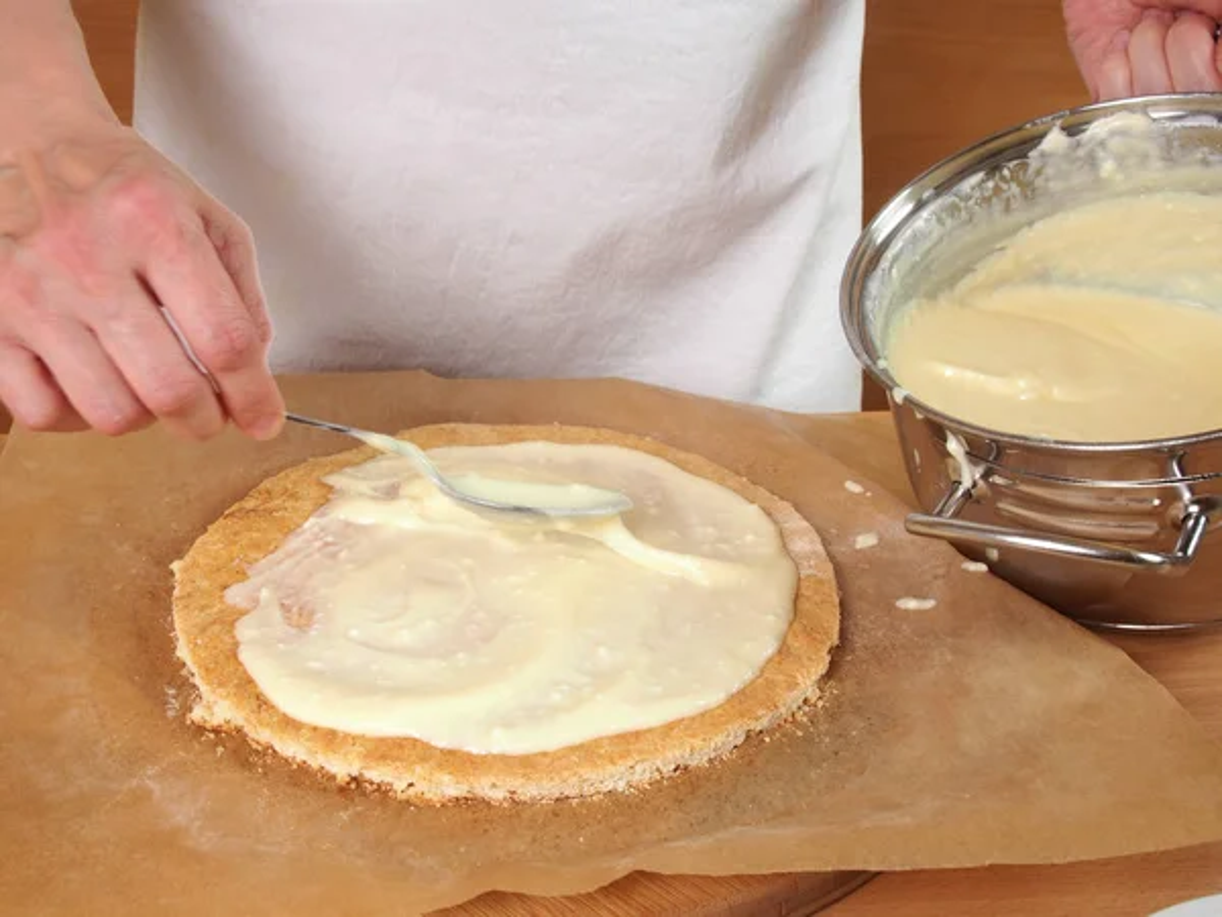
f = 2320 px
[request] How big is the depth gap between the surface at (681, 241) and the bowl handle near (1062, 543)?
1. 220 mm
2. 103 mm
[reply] 1
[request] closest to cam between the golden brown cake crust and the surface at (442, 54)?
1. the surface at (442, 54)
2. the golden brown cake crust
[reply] 2
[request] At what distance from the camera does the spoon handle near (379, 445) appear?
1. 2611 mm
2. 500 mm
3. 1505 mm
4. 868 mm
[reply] 4
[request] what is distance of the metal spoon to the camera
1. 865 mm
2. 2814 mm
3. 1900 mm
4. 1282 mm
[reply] 1
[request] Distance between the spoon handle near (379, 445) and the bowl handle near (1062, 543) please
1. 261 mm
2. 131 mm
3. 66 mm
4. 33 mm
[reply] 1
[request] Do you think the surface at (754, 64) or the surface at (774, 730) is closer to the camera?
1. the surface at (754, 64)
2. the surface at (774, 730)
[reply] 2
